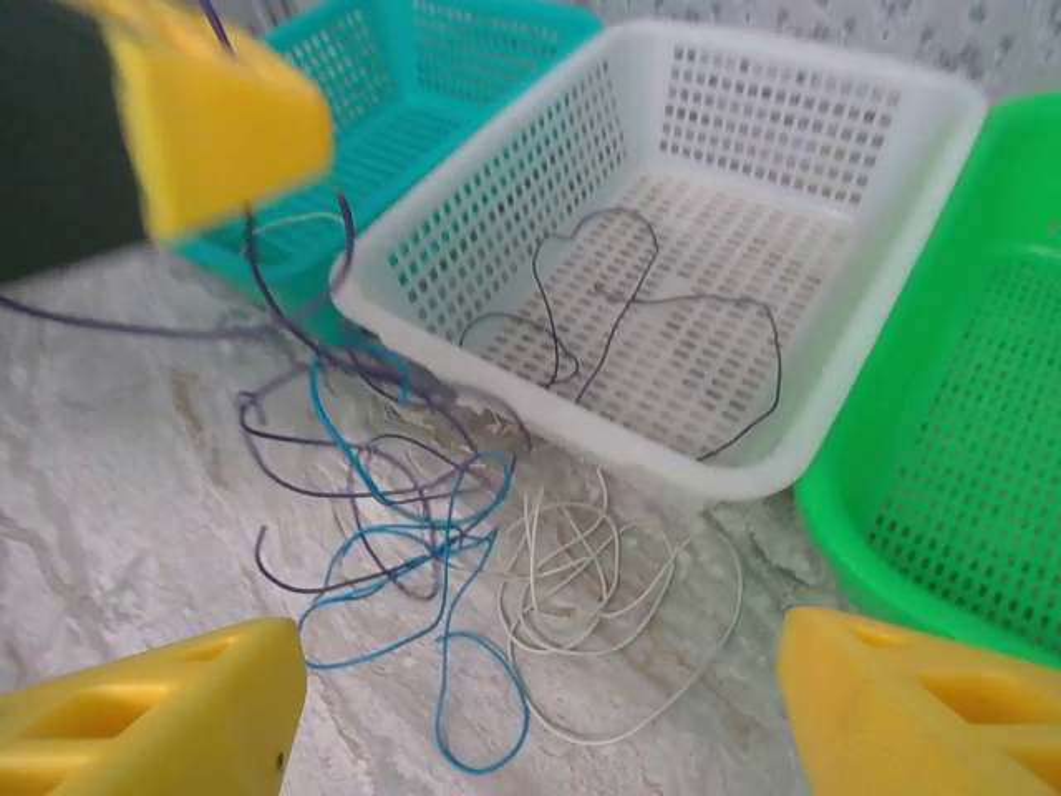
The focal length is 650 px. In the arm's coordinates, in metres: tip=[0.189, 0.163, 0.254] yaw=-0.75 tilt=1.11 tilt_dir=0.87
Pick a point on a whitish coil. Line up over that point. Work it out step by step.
Whitish coil: pixel (597, 581)
Where the gripper would land: below the picture
Offset right in the picture ~ 0.007 m
Offset up in the picture ~ 0.107 m
Picture right, in the arm's axes = (cos(yaw), sin(yaw)) = (cos(-0.75), sin(-0.75)) = (0.732, -0.682)
Picture up, in the arm's axes = (-sin(yaw), cos(yaw)) = (0.682, 0.732)
Move = offset right * picture right + offset up * picture up = 0.007 * (0.732, -0.682) + 0.107 * (0.682, 0.732) = (0.078, 0.074) m
Goal = tip + move = (0.189, 0.163) + (0.078, 0.074) = (0.267, 0.237) m
Length of the move = sqrt(0.078**2 + 0.074**2) = 0.108 m
Lined up before the move (within 0.02 m)? 0.108 >= 0.02, so no
